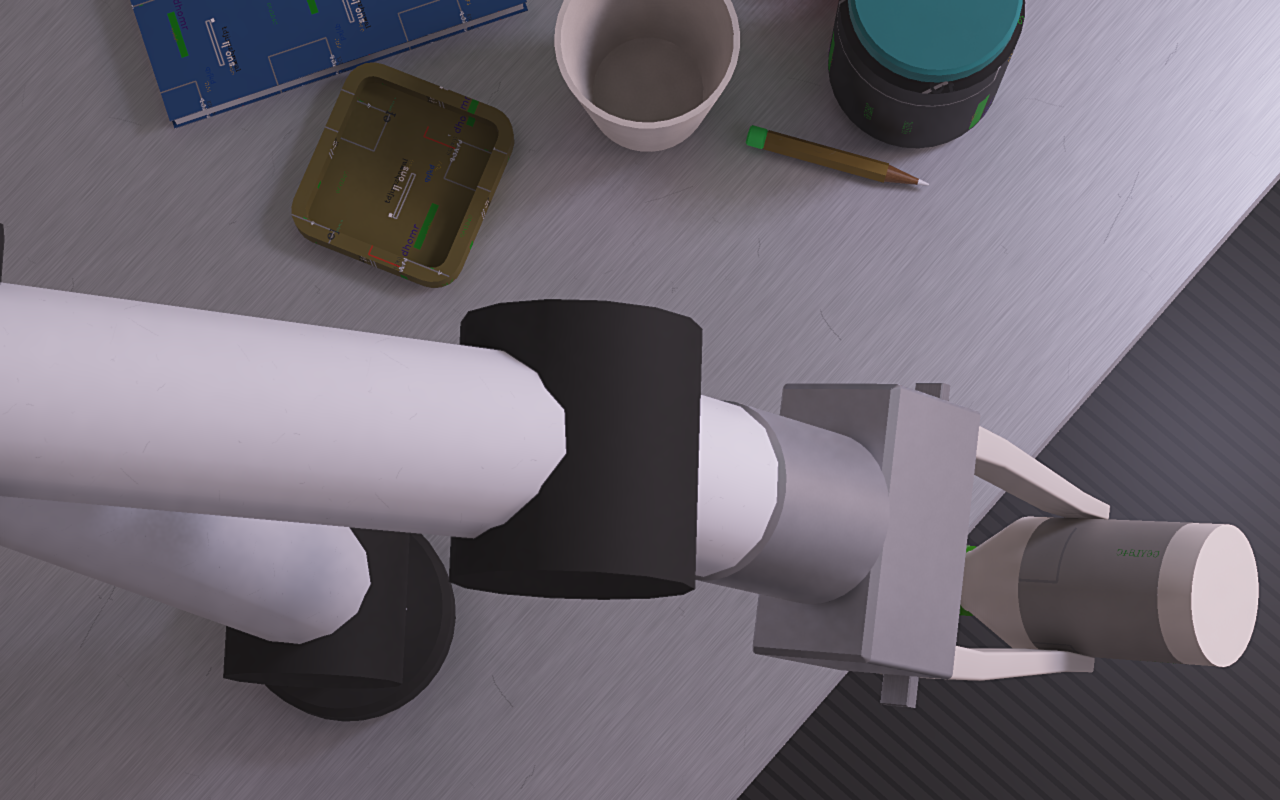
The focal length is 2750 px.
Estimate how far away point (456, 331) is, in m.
1.379
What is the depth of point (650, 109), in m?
1.395
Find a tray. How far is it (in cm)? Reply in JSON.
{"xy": [403, 175], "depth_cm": 139.0}
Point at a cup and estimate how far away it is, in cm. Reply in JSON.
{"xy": [647, 64], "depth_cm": 139.9}
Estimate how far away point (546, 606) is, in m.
1.353
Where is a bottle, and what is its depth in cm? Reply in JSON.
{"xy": [1116, 589], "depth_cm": 110.0}
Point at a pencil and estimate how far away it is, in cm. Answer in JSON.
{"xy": [828, 156], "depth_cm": 138.4}
